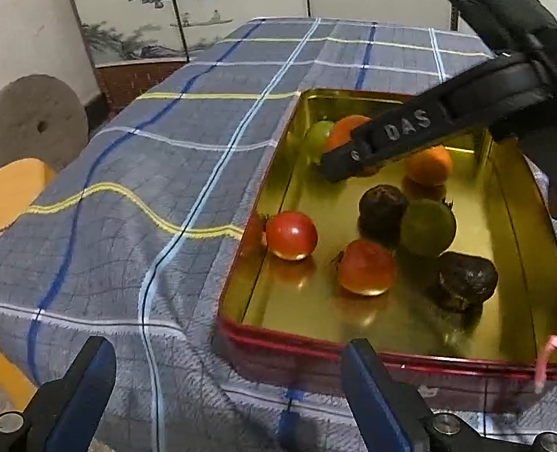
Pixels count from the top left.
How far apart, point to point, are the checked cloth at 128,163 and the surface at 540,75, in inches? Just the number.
12.0

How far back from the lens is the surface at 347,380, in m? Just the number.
0.104

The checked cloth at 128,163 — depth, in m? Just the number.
0.320

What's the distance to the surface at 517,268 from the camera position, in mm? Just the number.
235

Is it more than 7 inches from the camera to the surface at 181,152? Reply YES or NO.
YES.

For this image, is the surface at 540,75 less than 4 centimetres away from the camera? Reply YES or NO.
NO.

